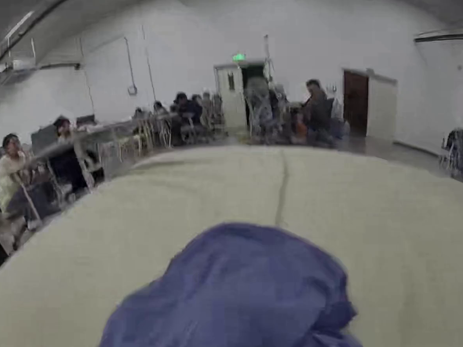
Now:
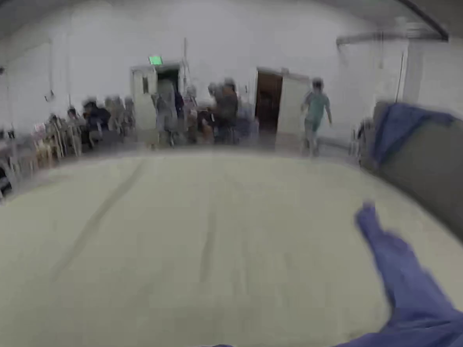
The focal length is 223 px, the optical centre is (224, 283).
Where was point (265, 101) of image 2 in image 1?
[353, 102]
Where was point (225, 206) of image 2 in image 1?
[415, 224]
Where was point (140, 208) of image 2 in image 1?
[329, 210]
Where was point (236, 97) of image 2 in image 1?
[328, 96]
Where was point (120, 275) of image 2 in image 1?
[369, 304]
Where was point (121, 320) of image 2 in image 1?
out of view
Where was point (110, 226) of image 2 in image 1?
[306, 228]
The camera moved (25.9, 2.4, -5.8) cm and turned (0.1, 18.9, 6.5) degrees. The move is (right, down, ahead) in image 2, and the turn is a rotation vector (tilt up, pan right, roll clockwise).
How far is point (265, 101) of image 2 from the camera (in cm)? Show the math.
Same point in image 1: (353, 102)
Lens distortion: too large to triangulate
Depth ≈ 504.9 cm
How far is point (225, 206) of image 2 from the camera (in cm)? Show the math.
Same point in image 1: (415, 224)
Lens distortion: too large to triangulate
Depth ≈ 52.8 cm
